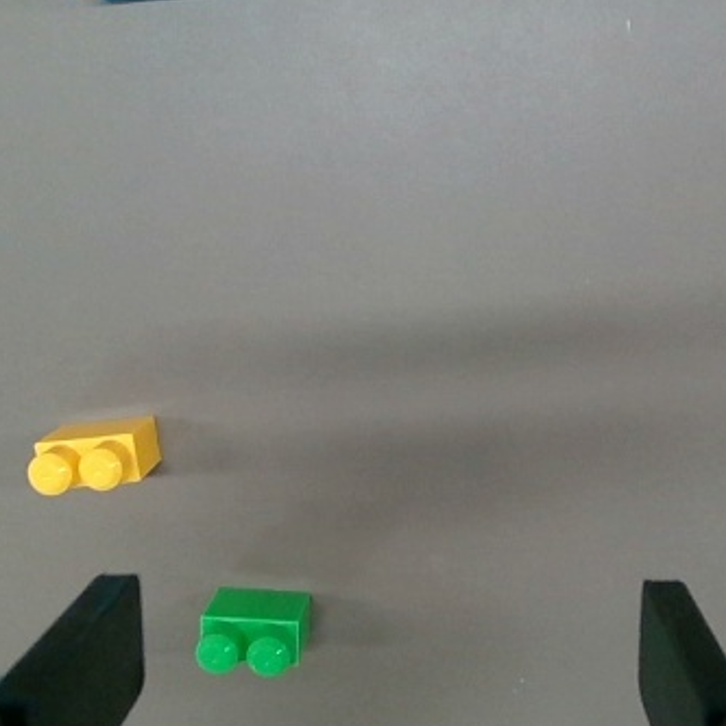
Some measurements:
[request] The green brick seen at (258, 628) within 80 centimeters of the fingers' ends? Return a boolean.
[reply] True
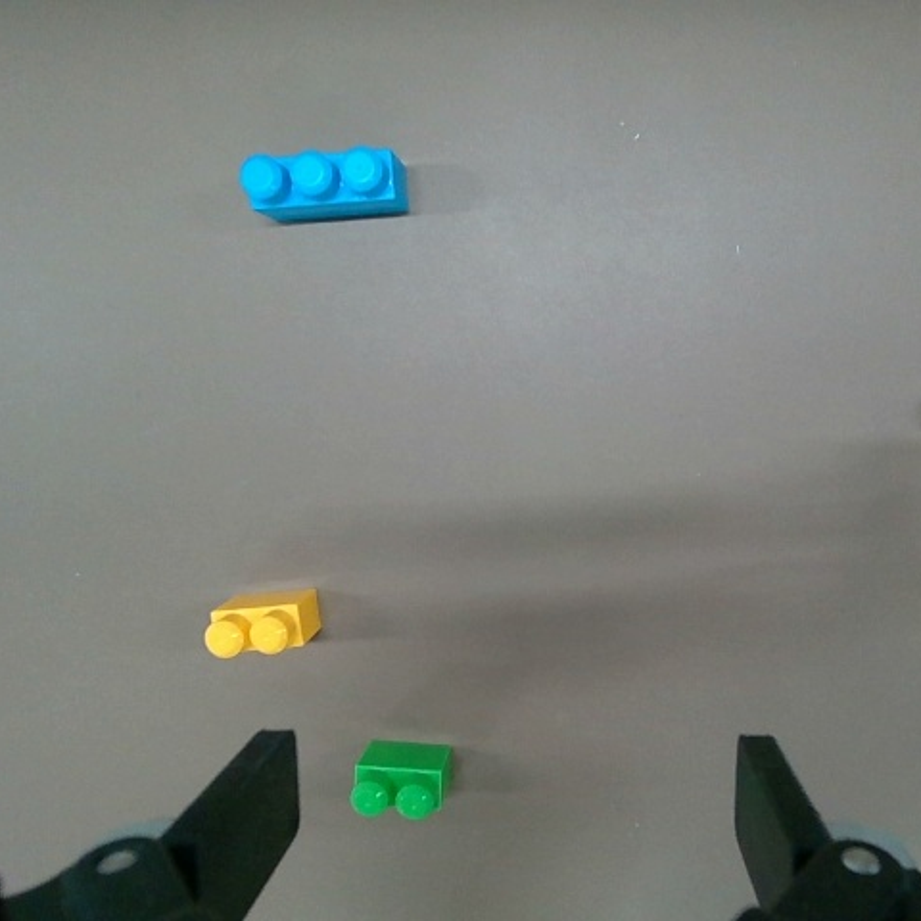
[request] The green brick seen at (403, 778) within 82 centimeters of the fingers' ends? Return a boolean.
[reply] True
